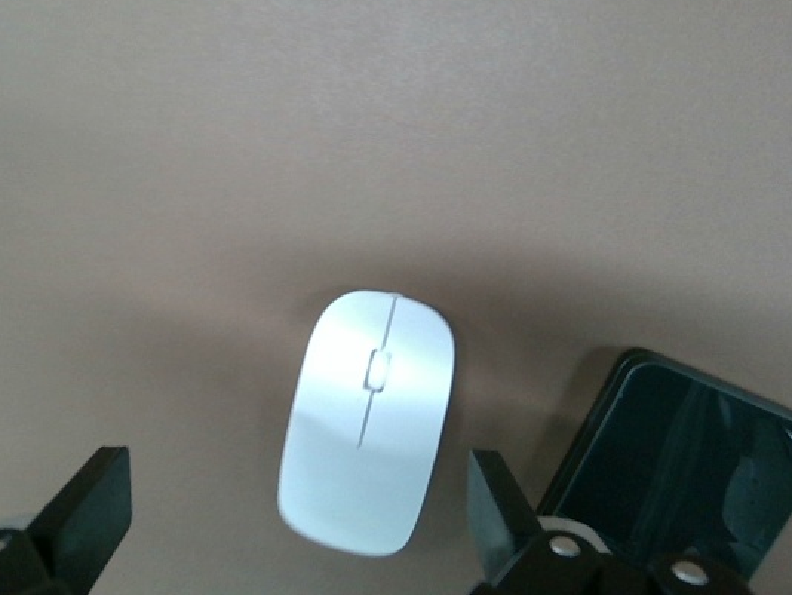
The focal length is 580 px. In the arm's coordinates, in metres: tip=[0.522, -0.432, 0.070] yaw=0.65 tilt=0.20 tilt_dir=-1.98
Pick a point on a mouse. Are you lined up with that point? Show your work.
Mouse: at (367, 420)
Spot straight below the gripper: (337, 377)
Offset right in the picture ≈ 0.011 m
Offset up in the picture ≈ -0.016 m
Picture right, in the arm's axes = (cos(yaw), sin(yaw)) = (cos(0.65), sin(0.65)) = (0.796, 0.605)
Picture up, in the arm's axes = (-sin(yaw), cos(yaw)) = (-0.605, 0.796)
Move = offset right × picture right + offset up × picture up = 0.011 × (0.796, 0.605) + (-0.016) × (-0.605, 0.796) = (0.018, -0.006) m
Target = tip + move = (0.522, -0.432) + (0.018, -0.006) = (0.540, -0.438) m
Length of the move = √(0.018² + (-0.006)²) = 0.019 m
Lined up (within 0.02 m)? 0.019 < 0.02, so yes
